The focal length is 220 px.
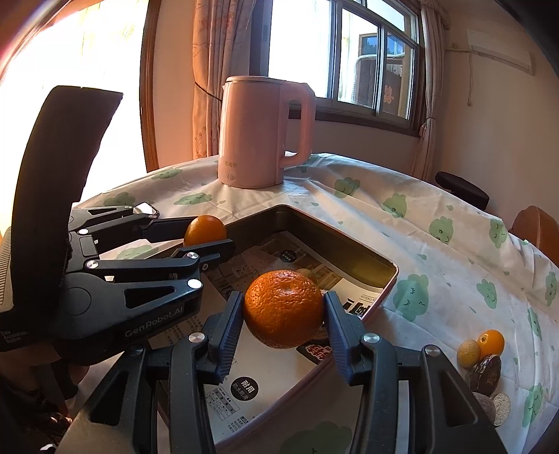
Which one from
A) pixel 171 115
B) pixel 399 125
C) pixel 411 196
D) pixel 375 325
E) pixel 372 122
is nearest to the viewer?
pixel 375 325

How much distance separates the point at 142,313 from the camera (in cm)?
6.9

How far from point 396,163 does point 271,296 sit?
2.118 m

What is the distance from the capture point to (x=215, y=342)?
73mm

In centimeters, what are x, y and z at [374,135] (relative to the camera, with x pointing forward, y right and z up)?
(145.6, 74.0, 84.1)

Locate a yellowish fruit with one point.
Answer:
[468, 352]

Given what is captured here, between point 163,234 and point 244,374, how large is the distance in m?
0.121

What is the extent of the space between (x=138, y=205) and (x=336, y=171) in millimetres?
373

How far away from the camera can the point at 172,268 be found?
105mm

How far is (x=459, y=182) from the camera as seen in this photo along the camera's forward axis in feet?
4.595

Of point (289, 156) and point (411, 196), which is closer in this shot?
point (411, 196)

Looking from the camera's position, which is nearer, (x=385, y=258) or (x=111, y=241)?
(x=111, y=241)

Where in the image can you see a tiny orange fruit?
(491, 342)

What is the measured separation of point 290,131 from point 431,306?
47.13 inches

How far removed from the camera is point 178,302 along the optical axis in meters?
0.087

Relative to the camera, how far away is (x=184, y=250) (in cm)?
12.4

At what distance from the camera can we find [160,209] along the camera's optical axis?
320 millimetres

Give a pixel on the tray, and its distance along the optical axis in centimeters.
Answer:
(350, 240), 19.5 centimeters

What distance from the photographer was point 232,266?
220mm

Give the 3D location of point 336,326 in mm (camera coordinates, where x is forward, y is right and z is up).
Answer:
(86, 24, -37)
